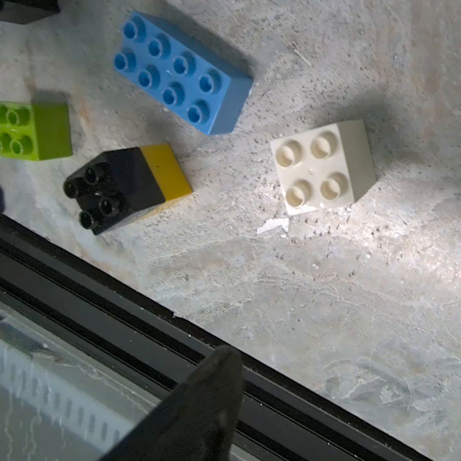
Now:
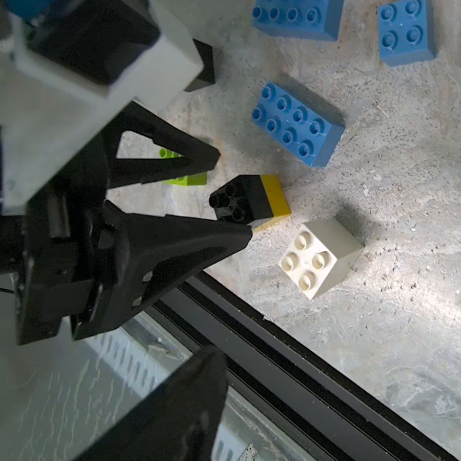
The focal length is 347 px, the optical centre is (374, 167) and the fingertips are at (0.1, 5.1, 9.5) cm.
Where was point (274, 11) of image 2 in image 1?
out of view
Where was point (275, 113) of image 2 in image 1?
[148, 60]
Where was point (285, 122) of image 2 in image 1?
[165, 73]
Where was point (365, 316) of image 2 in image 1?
[297, 308]
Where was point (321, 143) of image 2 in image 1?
[219, 104]
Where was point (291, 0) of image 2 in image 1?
out of view
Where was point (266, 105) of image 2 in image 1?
[135, 48]
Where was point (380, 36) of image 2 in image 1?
out of view
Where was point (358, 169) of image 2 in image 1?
[275, 136]
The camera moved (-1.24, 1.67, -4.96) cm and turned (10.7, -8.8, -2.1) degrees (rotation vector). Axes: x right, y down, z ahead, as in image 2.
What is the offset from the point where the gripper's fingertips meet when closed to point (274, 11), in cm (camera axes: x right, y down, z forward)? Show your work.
Same point in image 1: out of view, so can't triangulate
Estimated depth ≈ 23.8 cm
Right of the camera ≈ -6.9 cm
Down from the camera ≈ -10.0 cm
Offset = (right, down, depth) - fingertips = (-6.9, -10.0, 23.8) - (0.1, 5.1, 9.5) = (-7.0, -15.1, 14.3) cm
Would closing now pinch that exact spot? no
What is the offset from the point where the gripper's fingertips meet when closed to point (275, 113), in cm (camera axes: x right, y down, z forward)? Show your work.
Same point in image 1: (148, 60)
Lens distortion: small
Without the rotation = (148, 60) rotated by (-10.7, 8.8, 2.1) degrees = (227, 127)
Parallax in x = 227 - 275 = -48 px
Pixels from centre = 227 - 374 = -147 px
Depth = (focal length · move right - pixels from centre · move ahead) / parallax = (347 · (-1.24) - (-147) · (-4.96)) / (-48) = (-430.28 - 729.12) / (-48) = -1159.4 / (-48) = 24.2 cm
Right of the camera ≈ -7.0 cm
Down from the camera ≈ -3.5 cm
Offset = (right, down, depth) - fingertips = (-7.0, -3.5, 24.2) - (0.1, 5.1, 9.5) = (-7.1, -8.6, 14.7) cm
Would closing now pinch that exact spot? no
